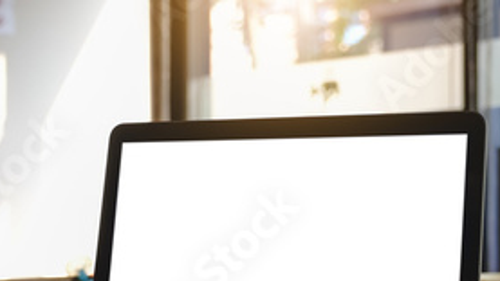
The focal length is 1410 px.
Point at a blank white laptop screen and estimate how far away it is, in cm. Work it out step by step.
Pixel: (291, 258)
Edges: (114, 258), (457, 258)
Span in the image = 457 - 114 = 343 px
Physical span ~ 24.8 cm
Distance from the camera = focal length * physical span / span in the image = 1410 * 24.8 / 343 = 101.9 cm
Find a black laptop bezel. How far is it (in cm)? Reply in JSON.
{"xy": [302, 130], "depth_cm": 102.9}
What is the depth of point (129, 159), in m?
1.090
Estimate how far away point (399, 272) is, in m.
0.977
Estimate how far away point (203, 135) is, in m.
1.069
